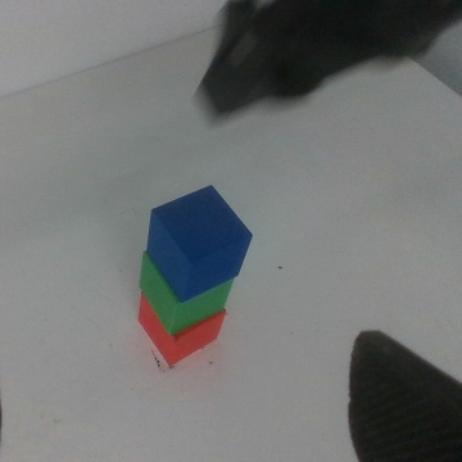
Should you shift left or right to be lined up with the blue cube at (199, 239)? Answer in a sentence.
With respect to the fingers, the blue cube at (199, 239) is located on the right.

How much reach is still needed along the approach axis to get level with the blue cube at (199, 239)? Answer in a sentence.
The blue cube at (199, 239) lies ahead of the gripper tips, along the gripper axis, by 24.9 centimetres.

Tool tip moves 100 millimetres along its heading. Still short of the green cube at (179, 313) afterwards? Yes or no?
yes

